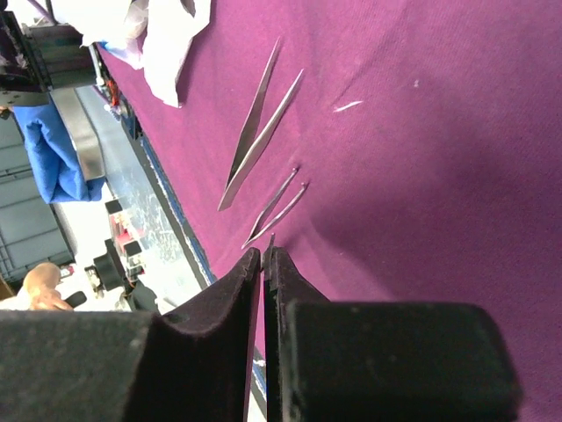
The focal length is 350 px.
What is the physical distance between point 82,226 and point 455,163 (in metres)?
1.819

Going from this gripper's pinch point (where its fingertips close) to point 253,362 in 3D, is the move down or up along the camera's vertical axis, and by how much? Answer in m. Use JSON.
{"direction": "down", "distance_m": 0.125}

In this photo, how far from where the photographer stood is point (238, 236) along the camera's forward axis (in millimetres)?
242

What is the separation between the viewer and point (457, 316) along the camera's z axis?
33 mm

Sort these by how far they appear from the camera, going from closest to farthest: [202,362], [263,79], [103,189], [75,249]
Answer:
[202,362] < [263,79] < [103,189] < [75,249]

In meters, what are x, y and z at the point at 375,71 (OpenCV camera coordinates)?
(0.029, -0.044, 0.105)

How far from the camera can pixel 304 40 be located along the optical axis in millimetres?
125

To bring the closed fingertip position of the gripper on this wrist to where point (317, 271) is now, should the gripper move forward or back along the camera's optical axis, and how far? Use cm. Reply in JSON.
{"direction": "forward", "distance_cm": 2.7}

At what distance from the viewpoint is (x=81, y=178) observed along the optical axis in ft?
2.341

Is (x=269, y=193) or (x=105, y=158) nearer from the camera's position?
(x=269, y=193)

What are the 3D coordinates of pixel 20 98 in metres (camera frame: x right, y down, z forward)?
(-0.258, -0.114, 0.338)

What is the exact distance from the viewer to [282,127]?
0.156 meters

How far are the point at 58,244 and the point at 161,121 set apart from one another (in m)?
2.108

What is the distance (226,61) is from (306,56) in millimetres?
60

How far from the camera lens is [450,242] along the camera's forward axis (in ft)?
0.348

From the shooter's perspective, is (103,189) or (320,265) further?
(103,189)

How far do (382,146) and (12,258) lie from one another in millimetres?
2372

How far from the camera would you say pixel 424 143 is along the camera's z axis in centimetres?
10.1

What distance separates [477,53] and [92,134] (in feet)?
2.405

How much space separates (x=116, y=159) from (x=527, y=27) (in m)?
0.619

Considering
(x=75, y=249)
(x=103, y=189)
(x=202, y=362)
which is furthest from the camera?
(x=75, y=249)

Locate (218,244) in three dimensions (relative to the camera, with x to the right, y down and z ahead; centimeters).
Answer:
(-5.2, 2.5, 28.5)

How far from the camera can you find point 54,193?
2.486ft

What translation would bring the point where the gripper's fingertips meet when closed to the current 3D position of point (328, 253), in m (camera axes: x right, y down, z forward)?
(0.030, 0.002, 0.013)

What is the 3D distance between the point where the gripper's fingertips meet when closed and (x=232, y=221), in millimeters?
99

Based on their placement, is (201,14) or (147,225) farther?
(147,225)

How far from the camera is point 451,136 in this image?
9.4 centimetres
